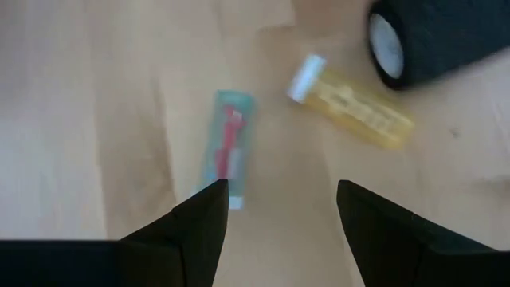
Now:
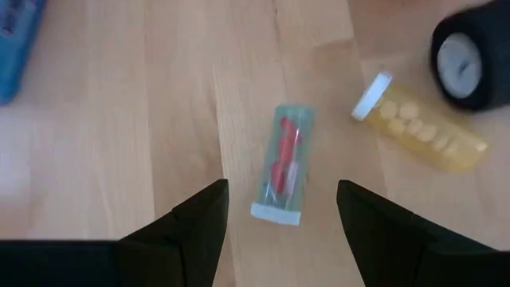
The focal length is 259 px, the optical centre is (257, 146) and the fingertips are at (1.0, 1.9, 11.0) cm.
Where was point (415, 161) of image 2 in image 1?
[354, 140]
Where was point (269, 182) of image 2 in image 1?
[213, 168]
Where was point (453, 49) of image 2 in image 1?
[382, 31]
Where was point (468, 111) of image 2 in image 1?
[397, 90]
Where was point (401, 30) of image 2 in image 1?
[339, 13]
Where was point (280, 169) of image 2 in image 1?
[223, 156]
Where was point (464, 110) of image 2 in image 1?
[394, 89]
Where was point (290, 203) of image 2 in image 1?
[234, 188]
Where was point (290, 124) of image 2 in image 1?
[232, 111]
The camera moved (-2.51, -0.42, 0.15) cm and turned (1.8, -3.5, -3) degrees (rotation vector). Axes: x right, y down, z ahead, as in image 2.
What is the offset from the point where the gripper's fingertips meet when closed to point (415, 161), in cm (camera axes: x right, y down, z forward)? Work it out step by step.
In image 1: (354, 140)
Lens distortion: small
With the camera's turn undone = (354, 140) rotated by (-1.8, 3.5, 3) degrees = (372, 154)
Shift in x = 372 − 415 = -43 px
Pixels from centre = 372 − 257 = 115 px
Depth = (focal length × move right − pixels from centre × move ahead) ÷ shift = (259 × (-2.51) − 115 × 0.15) ÷ (-43) = (-650.09 − 17.25) ÷ (-43) = -667.34 ÷ (-43) = 15.5 cm
Right of the camera = (x − centre x) × depth ÷ focal length = (415 − 257) × 15.5 ÷ 259 = 9.5 cm
Down from the camera = (y − centre y) × depth ÷ focal length = (161 − 146) × 15.5 ÷ 259 = 0.9 cm
Offset = (right, down, depth) − fingertips = (9.5, 0.9, 15.5) − (1.0, 1.9, 11.0) = (8.5, -1.0, 4.5) cm
Between the fingers? no
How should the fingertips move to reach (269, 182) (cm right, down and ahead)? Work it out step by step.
In image 1: (213, 168)
Lens distortion: small
With the camera's turn undone = (213, 168) rotated by (-1.8, 3.5, 3) degrees = (228, 174)
Shift in x = 228 − 269 = -41 px
Pixels from centre = 228 − 257 = -29 px
Depth = (focal length × move right − pixels from centre × move ahead) ÷ shift = (259 × (-2.51) − (-29) × 0.15) ÷ (-41) = (-650.09 − (-4.35)) ÷ (-41) = -645.74 ÷ (-41) = 15.7 cm
Right of the camera = (x − centre x) × depth ÷ focal length = (269 − 257) × 15.7 ÷ 259 = 0.7 cm
Down from the camera = (y − centre y) × depth ÷ focal length = (182 − 146) × 15.7 ÷ 259 = 2.2 cm
Offset = (right, down, depth) − fingertips = (0.7, 2.2, 15.7) − (1.0, 1.9, 11.0) = (-0.3, 0.3, 4.7) cm
Between the fingers? no
